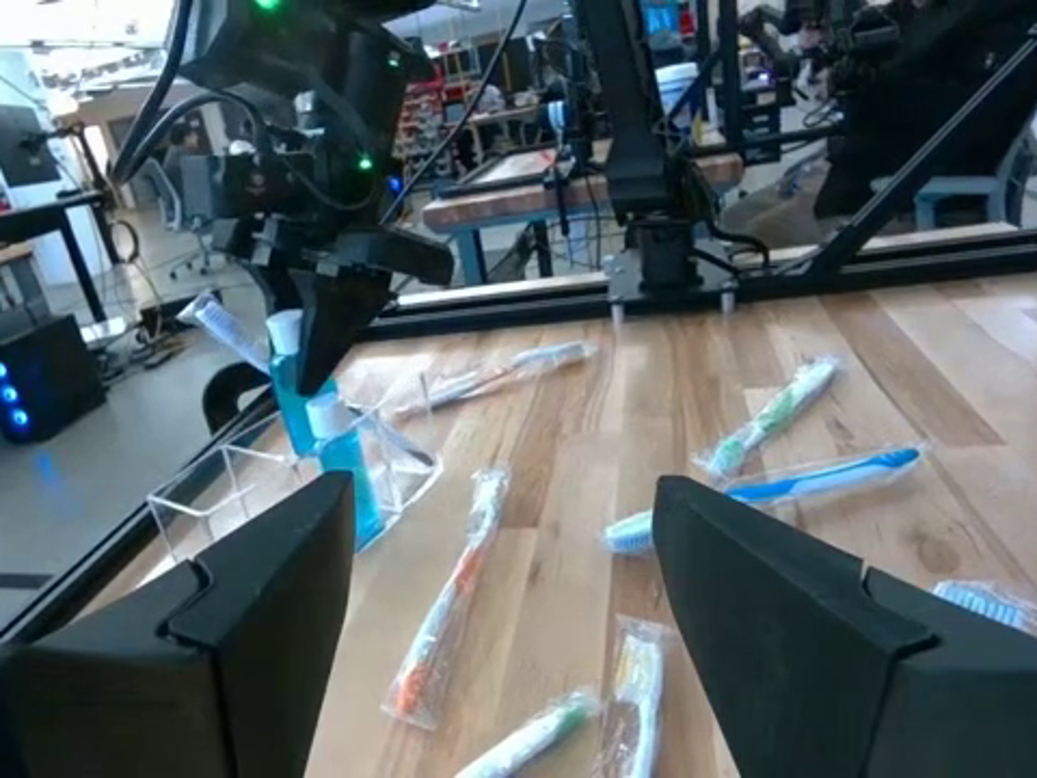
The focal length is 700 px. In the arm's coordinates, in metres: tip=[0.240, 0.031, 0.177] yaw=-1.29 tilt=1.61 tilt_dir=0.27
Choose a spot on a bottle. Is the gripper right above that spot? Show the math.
Bottle: pixel (329, 418)
Spot straight below the gripper: below the image
Gap right in the image ~ -0.096 m
Gap up in the image ~ 0.285 m
Image right, in the arm's axes = (cos(yaw), sin(yaw)) = (cos(-1.29), sin(-1.29)) = (0.277, -0.961)
Image up, in the arm's axes = (-sin(yaw), cos(yaw)) = (0.961, 0.277)
Move = gap right * image right + gap up * image up = -0.096 * (0.277, -0.961) + 0.285 * (0.961, 0.277) = (0.247, 0.171) m
Goal = tip + move = (0.240, 0.031) + (0.247, 0.171) = (0.487, 0.202) m
Distance to move = sqrt(0.247**2 + 0.171**2) = 0.300 m
Lined up (within 0.02 m)? 0.300 >= 0.02, so no
